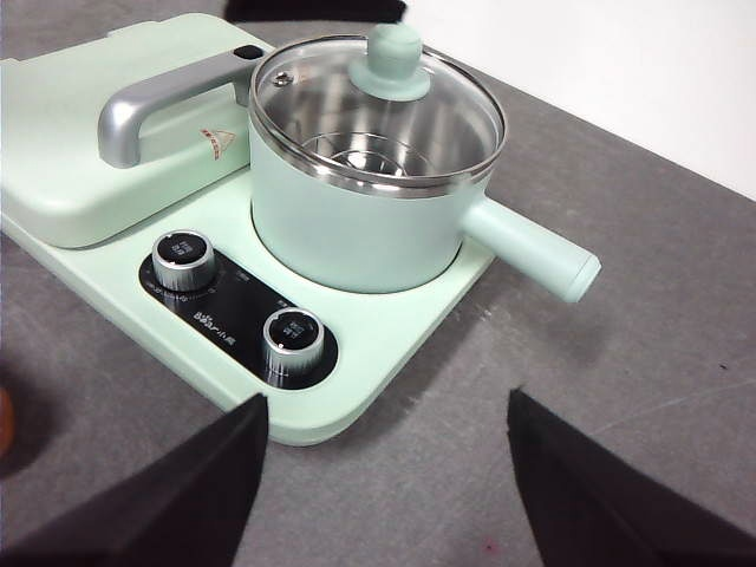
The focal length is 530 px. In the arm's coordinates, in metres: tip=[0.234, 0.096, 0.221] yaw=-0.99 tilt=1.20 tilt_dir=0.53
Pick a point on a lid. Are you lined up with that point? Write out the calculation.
Lid: at (373, 115)
Going straight down, the gripper lands: below the image
Error right in the image: about -0.005 m
Error up in the image: about 0.231 m
Image right, in the arm's axes = (cos(yaw), sin(yaw)) = (cos(-0.99), sin(-0.99)) = (0.549, -0.836)
Image up, in the arm's axes = (-sin(yaw), cos(yaw)) = (0.836, 0.549)
Move = error right * image right + error up * image up = -0.005 * (0.549, -0.836) + 0.231 * (0.836, 0.549) = (0.190, 0.131) m
Target = tip + move = (0.234, 0.096) + (0.190, 0.131) = (0.424, 0.227) m
Length of the move = sqrt(0.190^2 + 0.131^2) = 0.231 m
Lined up (within 0.02 m)? 0.231 >= 0.02, so no
